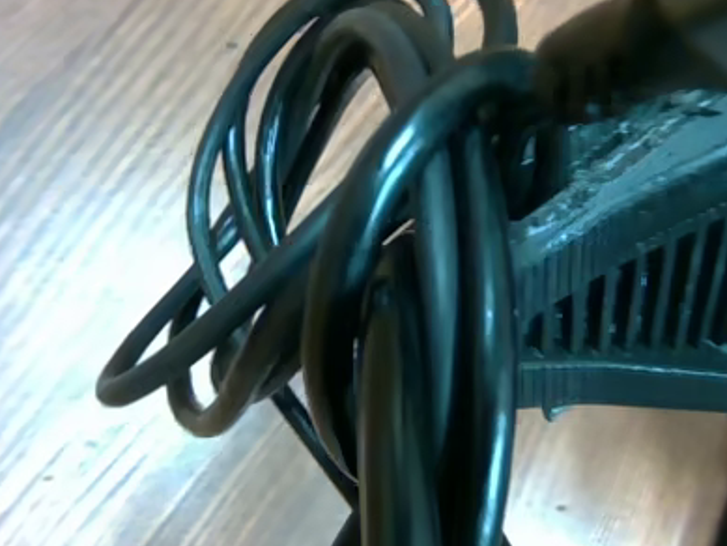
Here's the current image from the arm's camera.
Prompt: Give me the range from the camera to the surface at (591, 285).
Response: 8.6 centimetres

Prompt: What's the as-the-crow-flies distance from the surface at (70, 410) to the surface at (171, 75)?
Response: 19.4 centimetres

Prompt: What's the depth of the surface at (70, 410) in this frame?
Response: 31.5 centimetres

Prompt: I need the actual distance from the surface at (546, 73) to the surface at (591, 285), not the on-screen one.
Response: 3.1 centimetres

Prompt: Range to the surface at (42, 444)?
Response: 30.9 centimetres

